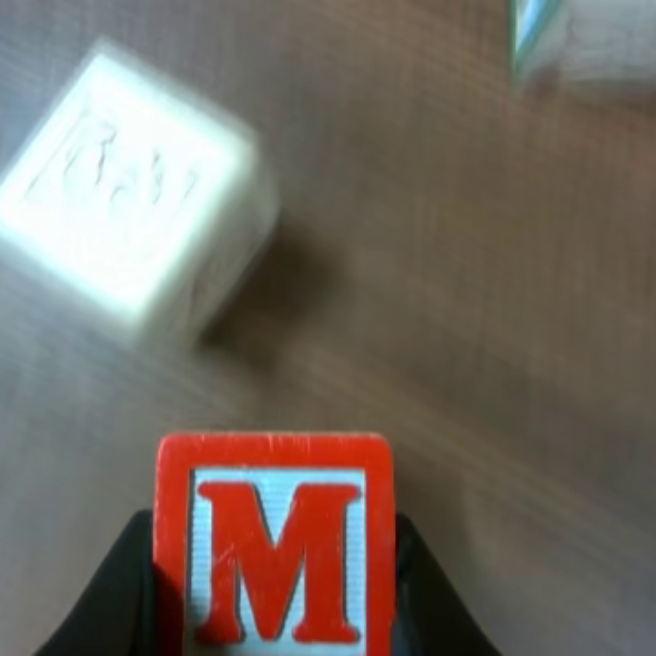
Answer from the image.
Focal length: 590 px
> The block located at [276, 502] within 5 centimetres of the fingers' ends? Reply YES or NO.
YES
